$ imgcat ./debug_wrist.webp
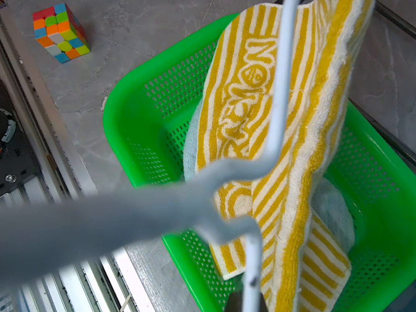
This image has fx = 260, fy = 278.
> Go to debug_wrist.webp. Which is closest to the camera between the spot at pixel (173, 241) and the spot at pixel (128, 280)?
the spot at pixel (173, 241)
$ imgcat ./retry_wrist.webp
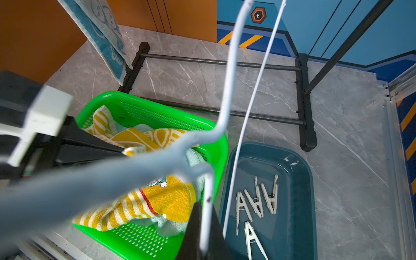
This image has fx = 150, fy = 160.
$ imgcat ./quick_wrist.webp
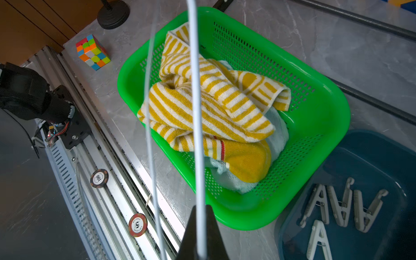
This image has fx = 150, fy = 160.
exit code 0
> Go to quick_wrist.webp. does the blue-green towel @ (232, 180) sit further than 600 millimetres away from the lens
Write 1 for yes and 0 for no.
0
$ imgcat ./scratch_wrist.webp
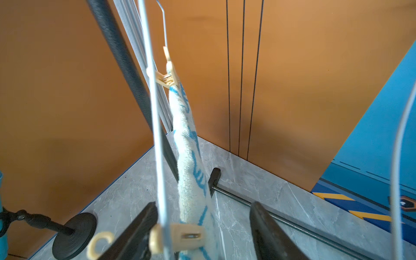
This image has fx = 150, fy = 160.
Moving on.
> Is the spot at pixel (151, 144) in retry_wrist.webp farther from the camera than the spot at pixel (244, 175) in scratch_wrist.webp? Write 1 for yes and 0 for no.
0
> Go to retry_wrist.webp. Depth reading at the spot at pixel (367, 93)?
429 millimetres
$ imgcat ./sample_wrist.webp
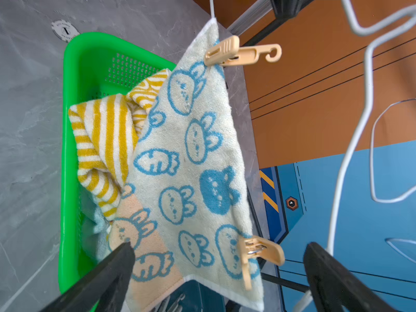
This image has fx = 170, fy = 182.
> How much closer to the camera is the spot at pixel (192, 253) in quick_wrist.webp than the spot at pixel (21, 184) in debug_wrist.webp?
387 millimetres
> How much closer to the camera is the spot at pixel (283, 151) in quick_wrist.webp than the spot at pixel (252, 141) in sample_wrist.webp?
424 millimetres
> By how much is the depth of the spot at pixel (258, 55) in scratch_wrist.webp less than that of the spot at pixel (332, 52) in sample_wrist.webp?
225 millimetres
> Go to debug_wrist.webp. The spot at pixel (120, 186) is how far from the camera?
422 millimetres
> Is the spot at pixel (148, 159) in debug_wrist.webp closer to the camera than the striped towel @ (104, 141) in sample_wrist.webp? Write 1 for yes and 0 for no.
0
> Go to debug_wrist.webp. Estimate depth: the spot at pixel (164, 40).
497 millimetres
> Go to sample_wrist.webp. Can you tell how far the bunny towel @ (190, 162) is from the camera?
210 millimetres
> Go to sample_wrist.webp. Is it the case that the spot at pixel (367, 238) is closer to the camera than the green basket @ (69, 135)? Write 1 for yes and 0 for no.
0
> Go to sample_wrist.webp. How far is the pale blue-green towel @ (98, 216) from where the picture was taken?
287 millimetres
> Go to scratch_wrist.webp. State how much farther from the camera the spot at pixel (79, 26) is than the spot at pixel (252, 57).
67 millimetres
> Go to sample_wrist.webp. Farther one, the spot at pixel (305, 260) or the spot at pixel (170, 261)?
the spot at pixel (170, 261)
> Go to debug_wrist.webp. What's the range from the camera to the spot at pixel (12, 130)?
465 millimetres
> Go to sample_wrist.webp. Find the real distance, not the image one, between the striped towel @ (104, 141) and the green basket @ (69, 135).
40 millimetres
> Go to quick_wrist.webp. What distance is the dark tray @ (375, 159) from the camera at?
277 millimetres
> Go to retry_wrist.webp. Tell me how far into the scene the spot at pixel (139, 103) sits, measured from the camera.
367 millimetres
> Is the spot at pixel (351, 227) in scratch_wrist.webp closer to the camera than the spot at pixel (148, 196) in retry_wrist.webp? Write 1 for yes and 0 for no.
0
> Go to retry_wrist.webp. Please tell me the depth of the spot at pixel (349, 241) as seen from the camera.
294 millimetres
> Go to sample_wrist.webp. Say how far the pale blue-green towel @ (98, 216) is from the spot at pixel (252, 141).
586 millimetres
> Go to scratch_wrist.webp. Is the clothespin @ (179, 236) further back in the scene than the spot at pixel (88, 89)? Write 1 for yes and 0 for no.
0
